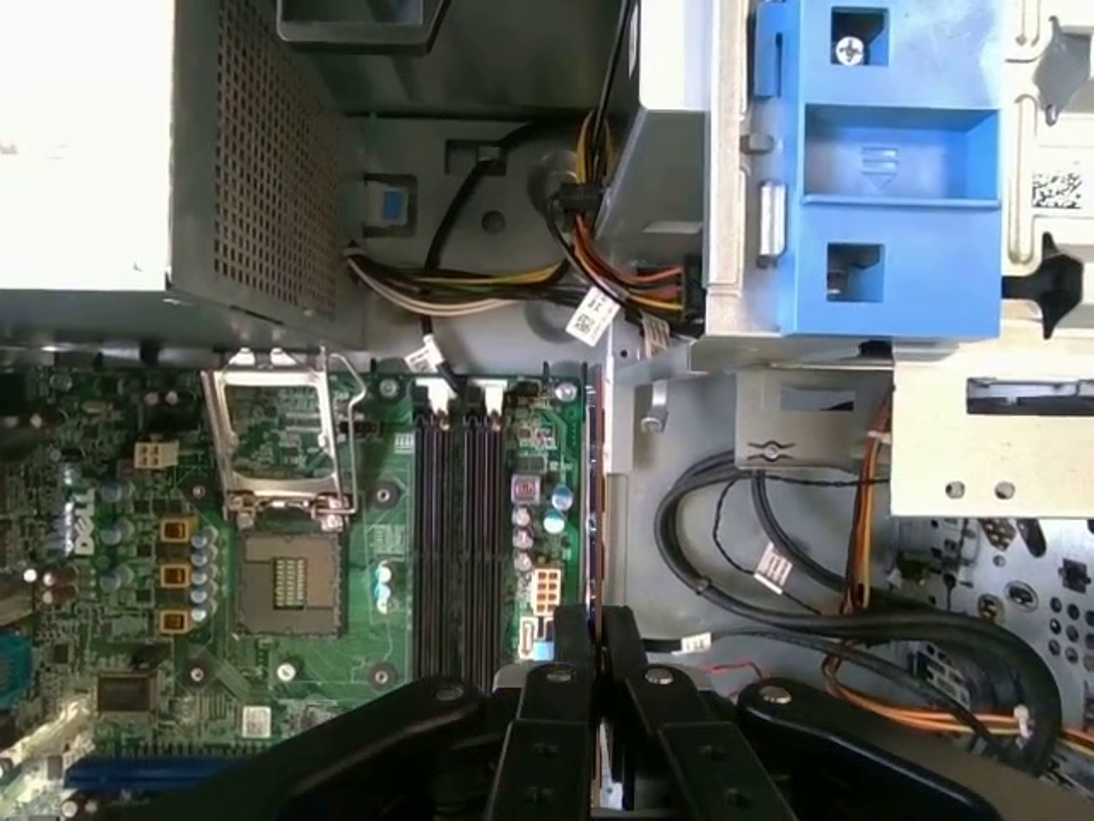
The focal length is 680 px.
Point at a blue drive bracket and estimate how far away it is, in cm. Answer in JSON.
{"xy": [882, 170], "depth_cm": 12.8}
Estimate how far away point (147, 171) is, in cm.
13.1
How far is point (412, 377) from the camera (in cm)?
27.5
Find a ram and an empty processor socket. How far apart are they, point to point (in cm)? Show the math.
Ram: pixel (595, 496), depth ≈ 26.7 cm
Empty processor socket: pixel (282, 589), depth ≈ 27.4 cm
Offset across the image ≈ 13.3 cm
Depth offset = 27.4 − 26.7 = 0.7 cm
Total distance = √(offset across the image² + depth offset²) = √(13.3² + 0.7²) = 13.3 cm
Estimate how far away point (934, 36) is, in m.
0.123
